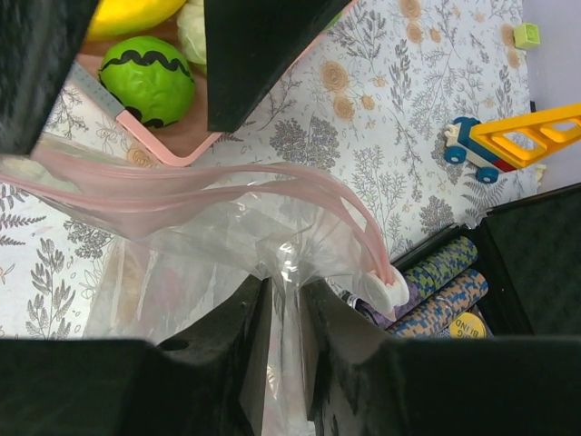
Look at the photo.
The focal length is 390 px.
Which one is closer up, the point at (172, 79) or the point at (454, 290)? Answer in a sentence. That's the point at (172, 79).
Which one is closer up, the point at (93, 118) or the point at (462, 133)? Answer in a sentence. That's the point at (93, 118).
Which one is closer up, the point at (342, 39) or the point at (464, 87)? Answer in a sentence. That's the point at (342, 39).
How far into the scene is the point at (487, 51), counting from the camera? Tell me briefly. Roughly 61.4cm.
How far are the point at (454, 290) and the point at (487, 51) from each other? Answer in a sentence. It's about 39.1cm.
